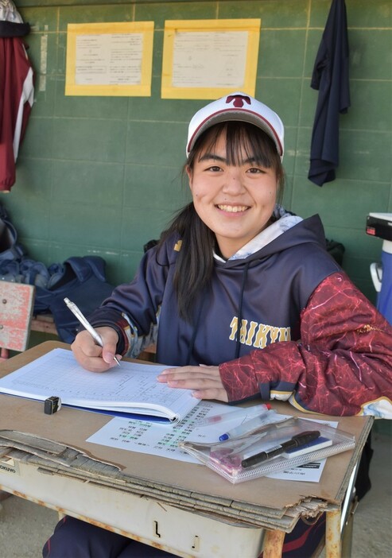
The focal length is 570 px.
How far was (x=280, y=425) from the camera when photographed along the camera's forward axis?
108 centimetres

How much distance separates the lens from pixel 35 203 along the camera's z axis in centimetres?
396

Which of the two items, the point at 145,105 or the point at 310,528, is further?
the point at 145,105

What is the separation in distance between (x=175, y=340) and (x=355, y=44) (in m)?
2.26

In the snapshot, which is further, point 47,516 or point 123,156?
point 123,156

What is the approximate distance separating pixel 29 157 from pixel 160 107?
1026 millimetres

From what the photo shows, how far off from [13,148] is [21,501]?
88.9 inches

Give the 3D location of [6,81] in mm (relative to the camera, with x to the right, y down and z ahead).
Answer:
(-1209, -1263, 3670)

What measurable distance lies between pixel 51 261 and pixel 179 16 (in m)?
1.79

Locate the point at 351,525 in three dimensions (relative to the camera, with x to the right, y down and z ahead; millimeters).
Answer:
(453, 715, 1668)

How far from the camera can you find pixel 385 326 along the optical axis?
131 cm

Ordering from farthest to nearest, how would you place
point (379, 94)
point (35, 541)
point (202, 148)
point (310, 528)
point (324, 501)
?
point (379, 94)
point (35, 541)
point (202, 148)
point (310, 528)
point (324, 501)

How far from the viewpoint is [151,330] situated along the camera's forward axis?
1738 millimetres

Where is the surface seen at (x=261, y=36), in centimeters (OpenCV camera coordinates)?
(37, -137, 326)

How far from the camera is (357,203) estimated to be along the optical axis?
3250mm

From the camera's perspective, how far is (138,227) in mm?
3717

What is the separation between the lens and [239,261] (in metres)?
1.55

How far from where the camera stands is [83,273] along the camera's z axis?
3.57 meters

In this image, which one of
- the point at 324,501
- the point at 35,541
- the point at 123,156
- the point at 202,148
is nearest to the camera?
the point at 324,501

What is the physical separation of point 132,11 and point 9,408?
3011 millimetres

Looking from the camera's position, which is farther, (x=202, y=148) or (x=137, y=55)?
(x=137, y=55)

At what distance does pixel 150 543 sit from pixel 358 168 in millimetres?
2663

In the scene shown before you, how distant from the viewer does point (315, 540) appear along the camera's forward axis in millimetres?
1322
